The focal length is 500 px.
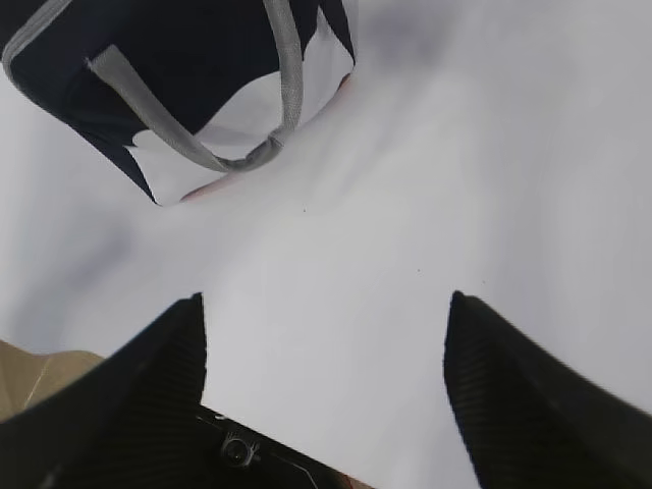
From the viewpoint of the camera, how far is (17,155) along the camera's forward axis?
0.507m

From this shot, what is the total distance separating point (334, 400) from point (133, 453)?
372 millimetres

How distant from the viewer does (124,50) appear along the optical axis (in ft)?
0.915

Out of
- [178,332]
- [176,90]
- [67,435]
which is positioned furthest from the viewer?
[176,90]

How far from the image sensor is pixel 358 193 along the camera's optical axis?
470mm

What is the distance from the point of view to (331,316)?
1.470ft

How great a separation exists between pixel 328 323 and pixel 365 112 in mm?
205

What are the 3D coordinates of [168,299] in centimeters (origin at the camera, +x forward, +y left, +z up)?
(46.1, 14.7, -6.7)

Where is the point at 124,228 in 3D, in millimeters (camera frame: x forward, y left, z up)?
(479, 194, -2)

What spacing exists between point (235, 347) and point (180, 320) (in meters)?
0.364

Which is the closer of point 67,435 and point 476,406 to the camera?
point 67,435

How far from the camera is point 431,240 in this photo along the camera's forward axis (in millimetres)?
452

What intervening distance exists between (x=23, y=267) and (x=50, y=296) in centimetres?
4.1

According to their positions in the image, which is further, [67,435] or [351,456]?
[351,456]

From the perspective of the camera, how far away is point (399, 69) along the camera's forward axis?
1.627 feet

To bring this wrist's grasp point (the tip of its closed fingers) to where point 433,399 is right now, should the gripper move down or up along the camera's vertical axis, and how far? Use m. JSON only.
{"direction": "down", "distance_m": 0.121}

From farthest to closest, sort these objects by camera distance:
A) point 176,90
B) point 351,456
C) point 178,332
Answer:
1. point 351,456
2. point 176,90
3. point 178,332

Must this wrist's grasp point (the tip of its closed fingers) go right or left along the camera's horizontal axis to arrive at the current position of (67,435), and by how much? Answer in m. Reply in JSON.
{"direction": "left", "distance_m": 0.034}

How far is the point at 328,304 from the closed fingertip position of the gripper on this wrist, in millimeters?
333

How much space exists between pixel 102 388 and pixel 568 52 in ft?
1.690

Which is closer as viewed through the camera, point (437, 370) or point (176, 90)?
point (176, 90)

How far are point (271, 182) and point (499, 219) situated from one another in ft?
0.703

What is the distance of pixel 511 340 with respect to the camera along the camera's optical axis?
0.095m

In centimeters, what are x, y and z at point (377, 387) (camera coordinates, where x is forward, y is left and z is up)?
(43.0, -4.2, -13.9)

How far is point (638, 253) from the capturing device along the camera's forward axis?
1.405 feet

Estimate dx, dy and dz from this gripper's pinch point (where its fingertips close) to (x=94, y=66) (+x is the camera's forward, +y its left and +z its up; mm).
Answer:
(149, 124, 111)

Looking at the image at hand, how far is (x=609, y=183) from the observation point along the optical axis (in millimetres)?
446
